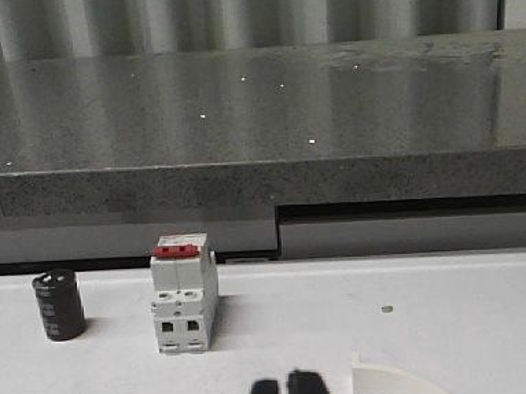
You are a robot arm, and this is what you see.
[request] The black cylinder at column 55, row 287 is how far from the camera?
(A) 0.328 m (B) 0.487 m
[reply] B
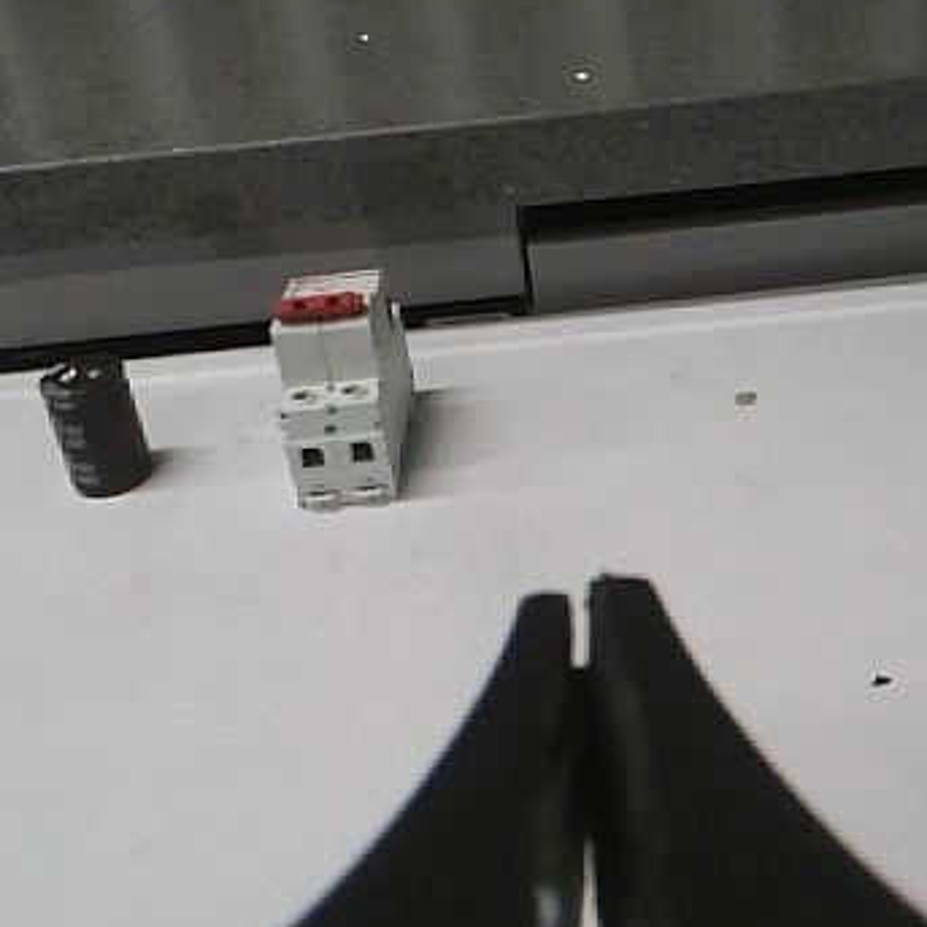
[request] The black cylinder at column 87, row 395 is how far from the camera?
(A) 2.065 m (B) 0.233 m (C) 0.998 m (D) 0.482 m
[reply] D
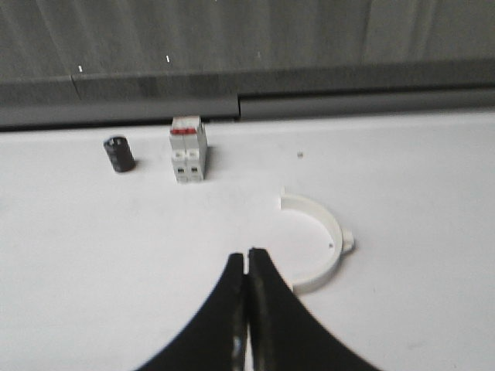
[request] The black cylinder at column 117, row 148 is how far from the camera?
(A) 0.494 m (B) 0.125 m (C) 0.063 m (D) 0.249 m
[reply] A
